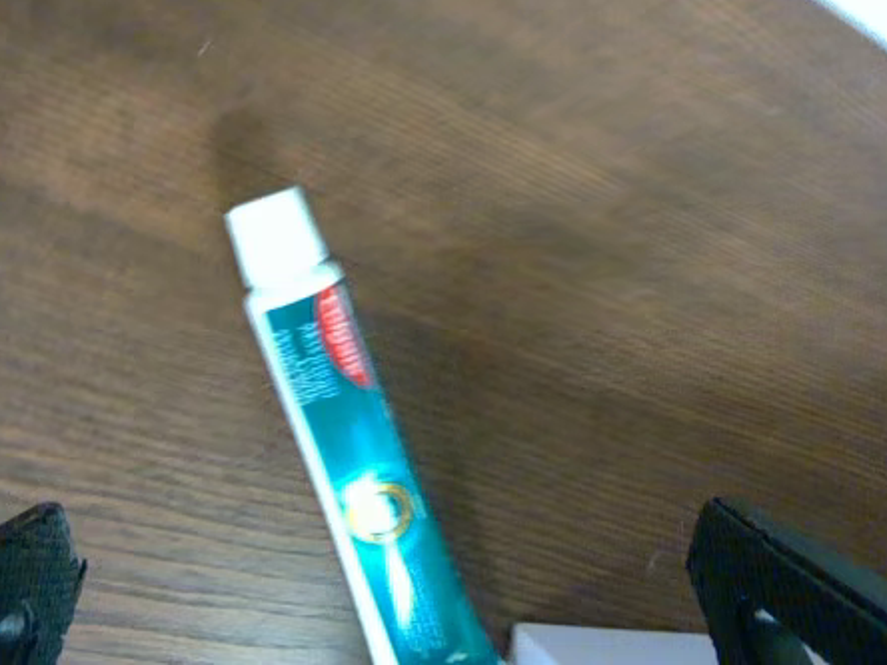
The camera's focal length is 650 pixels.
Before approaching the toothpaste tube at pixel (418, 618), how far must I move horizontally and vertically to be lined up?
Options: right 7 millimeters, down 67 millimeters | right 7 millimeters, up 67 millimeters
right 7 millimeters, down 67 millimeters
How much farther forward along the gripper's pointing direction is the toothpaste tube at pixel (418, 618) than the fingertips?
Options: 67 millimeters | 39 millimeters
39 millimeters
Figure out the distance from the fingertips to the white cap at pixel (276, 238).
Options: 121 millimeters | 73 millimeters | 44 millimeters
73 millimeters
